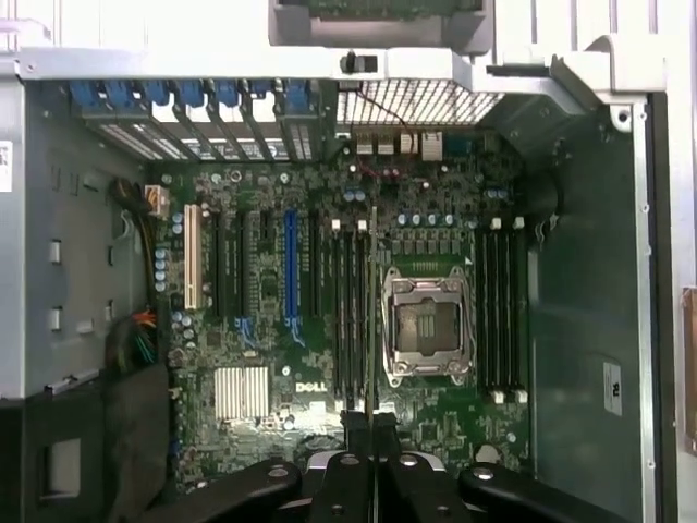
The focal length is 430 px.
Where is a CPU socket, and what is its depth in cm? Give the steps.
Location: (427, 331)
Edge pixels: (425, 278), (428, 375)
Size in pixels = sqrt((428 - 425)**2 + (375 - 278)**2) = 97 px
Real size ~ 8.4 cm
Depth = focal length * real size / size in pixels = 430 * 8.4 / 97 = 37.2 cm
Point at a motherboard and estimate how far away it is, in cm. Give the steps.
Location: (354, 282)
Edge pixels: (161, 321), (525, 297)
Size in pixels = sqrt((525 - 161)**2 + (321 - 297)**2) = 365 px
Real size ~ 31.2 cm
Depth = focal length * real size / size in pixels = 430 * 31.2 / 365 = 36.8 cm
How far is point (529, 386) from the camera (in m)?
0.37
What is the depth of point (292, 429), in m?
0.37
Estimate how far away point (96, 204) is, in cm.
28.8
